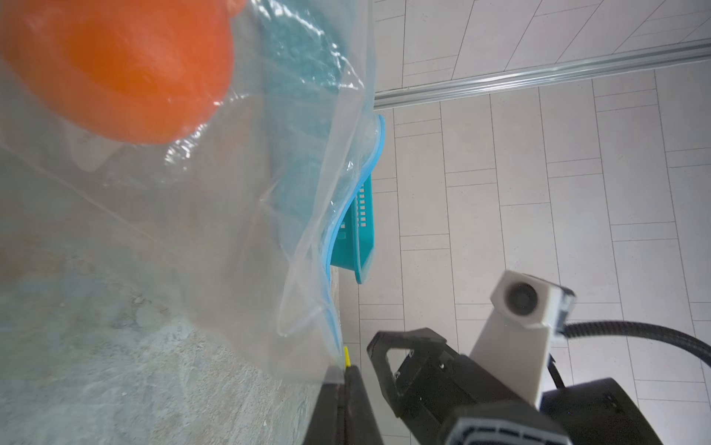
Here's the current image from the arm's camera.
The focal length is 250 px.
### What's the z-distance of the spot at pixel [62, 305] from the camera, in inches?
4.3 inches from the camera.

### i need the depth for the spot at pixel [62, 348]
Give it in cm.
Looks like 10.7 centimeters.

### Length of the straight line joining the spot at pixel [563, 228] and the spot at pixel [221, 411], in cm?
Just about 78.2 centimeters.

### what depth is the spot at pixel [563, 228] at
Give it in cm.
62.0 centimeters from the camera.

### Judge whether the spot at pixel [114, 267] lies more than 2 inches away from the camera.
Yes

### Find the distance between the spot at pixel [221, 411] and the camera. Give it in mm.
Maybe 200 millimeters.

